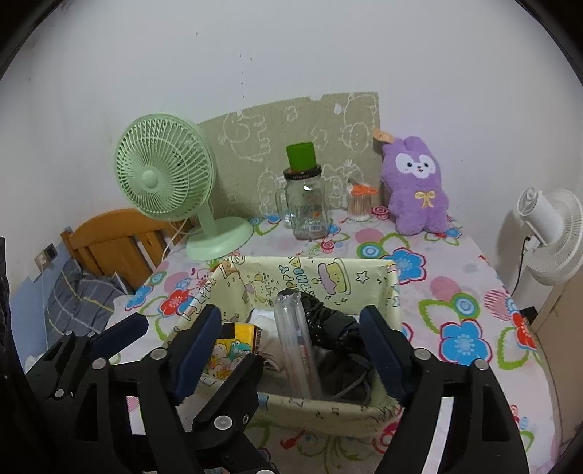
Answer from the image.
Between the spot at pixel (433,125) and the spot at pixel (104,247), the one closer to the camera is the spot at pixel (433,125).
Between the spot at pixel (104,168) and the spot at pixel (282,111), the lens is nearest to the spot at pixel (282,111).
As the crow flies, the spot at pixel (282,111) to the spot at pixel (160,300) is forty-eight centimetres.
